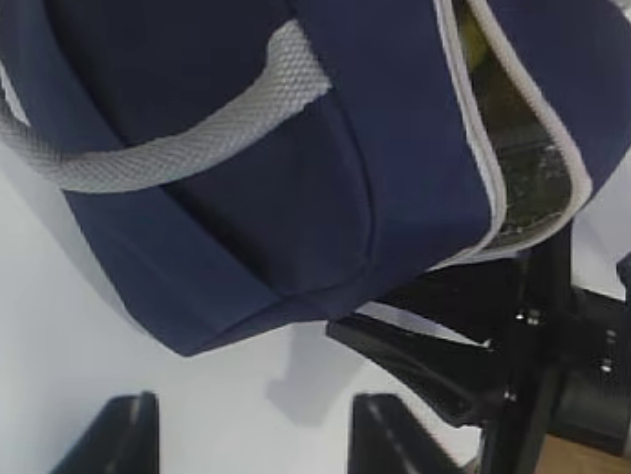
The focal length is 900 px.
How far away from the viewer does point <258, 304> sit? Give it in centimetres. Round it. I'd estimate 32 centimetres.
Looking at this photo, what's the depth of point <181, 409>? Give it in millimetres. 413 millimetres, roughly.
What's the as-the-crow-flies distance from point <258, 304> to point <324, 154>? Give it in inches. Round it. Best guess: 4 inches.
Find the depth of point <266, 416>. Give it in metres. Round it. I'd estimate 0.43 metres.
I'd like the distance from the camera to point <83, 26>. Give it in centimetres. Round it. It's 28 centimetres away.
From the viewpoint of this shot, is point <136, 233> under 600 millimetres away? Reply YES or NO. YES
